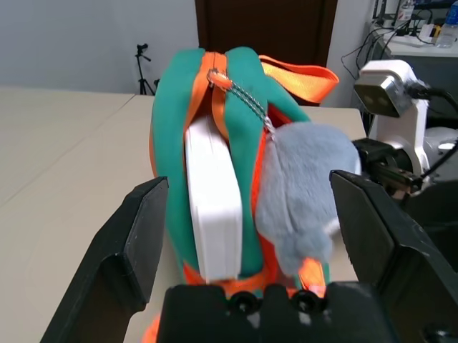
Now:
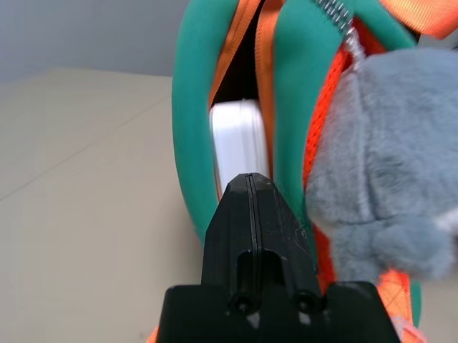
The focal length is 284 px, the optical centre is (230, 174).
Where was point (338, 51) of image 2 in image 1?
[262, 131]
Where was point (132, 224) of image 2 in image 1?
hidden
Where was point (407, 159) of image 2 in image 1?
[306, 199]
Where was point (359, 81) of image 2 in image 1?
[276, 148]
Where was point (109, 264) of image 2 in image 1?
hidden
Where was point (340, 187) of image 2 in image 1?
[275, 216]
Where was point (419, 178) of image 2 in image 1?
[313, 208]
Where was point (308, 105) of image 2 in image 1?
[249, 167]
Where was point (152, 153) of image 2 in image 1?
[110, 180]
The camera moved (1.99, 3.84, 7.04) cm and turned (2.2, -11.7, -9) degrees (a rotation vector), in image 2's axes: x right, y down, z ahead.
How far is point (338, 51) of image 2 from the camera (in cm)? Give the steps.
Match in image 1: (262, 131)
Lens distortion: small
Corrected for the turn = (262, 131) rotated by (-2.2, 11.7, 9) degrees = (328, 151)
Parallax in y = 151 - 51 = 100 px
Pixels from centre = 151 - 174 = -23 px
Depth = (focal length × move down - pixels from centre × move ahead) / parallax = (284 × 3.84 - (-23) × 7.04) / 100 = (1090.56 - (-161.92)) / 100 = 1252.48 / 100 = 12.5 cm
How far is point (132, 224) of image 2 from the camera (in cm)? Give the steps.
Match in image 1: hidden, so can't triangulate
Estimated depth ≈ 33.8 cm
